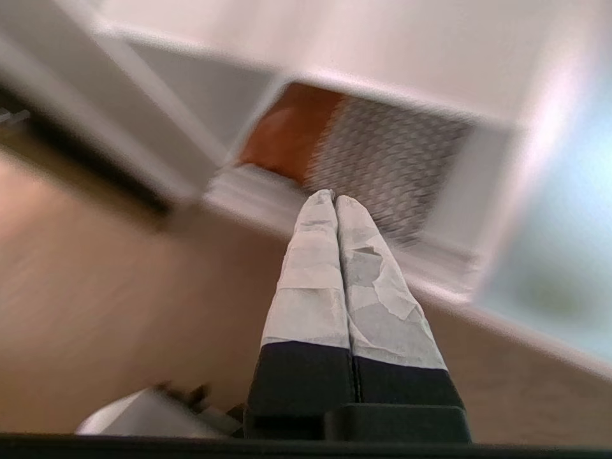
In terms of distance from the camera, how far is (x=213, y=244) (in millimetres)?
1021

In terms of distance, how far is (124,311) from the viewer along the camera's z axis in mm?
1024

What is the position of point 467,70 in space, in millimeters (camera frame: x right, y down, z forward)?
(153, -151, 391)

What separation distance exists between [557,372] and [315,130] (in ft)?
2.066

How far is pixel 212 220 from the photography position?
3.422 feet

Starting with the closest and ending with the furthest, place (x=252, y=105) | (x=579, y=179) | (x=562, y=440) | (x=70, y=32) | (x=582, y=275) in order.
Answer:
1. (x=579, y=179)
2. (x=582, y=275)
3. (x=70, y=32)
4. (x=562, y=440)
5. (x=252, y=105)

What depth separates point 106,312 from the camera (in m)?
1.037

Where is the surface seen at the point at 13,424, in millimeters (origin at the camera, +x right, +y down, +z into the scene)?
(-736, 491, 1002)

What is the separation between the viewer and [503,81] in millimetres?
376

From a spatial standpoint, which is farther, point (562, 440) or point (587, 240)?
point (562, 440)

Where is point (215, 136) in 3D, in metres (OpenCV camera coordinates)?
(-0.202, -0.209, 0.916)

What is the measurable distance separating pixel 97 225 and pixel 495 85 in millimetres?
1079

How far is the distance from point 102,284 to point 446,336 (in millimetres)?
855

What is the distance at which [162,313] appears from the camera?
3.259 ft

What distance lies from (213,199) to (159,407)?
487 mm

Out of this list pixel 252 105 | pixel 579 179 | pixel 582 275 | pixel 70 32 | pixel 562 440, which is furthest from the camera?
pixel 252 105

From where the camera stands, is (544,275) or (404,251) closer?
(544,275)

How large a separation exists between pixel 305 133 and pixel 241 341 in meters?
0.477

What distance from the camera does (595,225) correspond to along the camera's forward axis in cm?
32.5

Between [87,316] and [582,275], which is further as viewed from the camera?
[87,316]

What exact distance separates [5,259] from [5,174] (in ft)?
0.982

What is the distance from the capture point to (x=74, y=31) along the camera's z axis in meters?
0.603

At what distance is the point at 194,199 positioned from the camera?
1008mm
